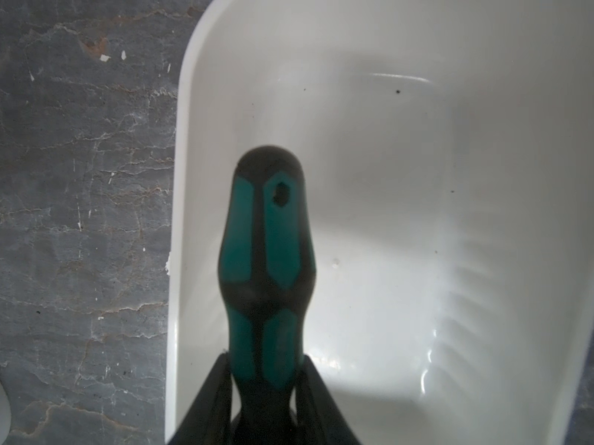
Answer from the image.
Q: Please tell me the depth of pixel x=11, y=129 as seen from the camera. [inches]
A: 6.3 in.
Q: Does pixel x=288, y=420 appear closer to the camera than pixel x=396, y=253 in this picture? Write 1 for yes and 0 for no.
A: 1
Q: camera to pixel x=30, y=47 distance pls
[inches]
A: 6.0 in.
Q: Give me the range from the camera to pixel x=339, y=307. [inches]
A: 6.8 in.
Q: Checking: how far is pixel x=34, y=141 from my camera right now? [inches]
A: 6.3 in.
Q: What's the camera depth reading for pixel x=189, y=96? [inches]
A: 3.7 in.
